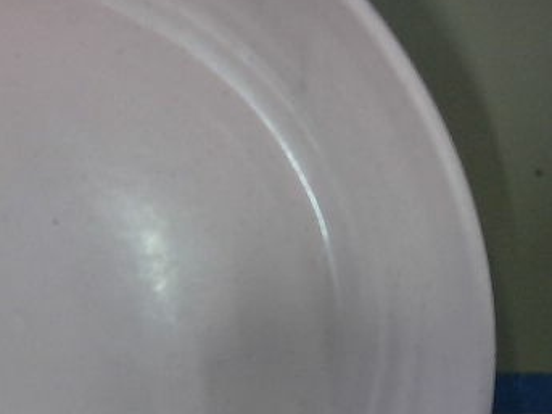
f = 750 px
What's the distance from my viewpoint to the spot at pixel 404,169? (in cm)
Depth: 14.1 cm.
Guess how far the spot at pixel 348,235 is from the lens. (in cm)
It's roughly 15.4 cm from the lens.
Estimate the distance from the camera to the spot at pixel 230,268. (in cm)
I'd estimate 16.1 cm.
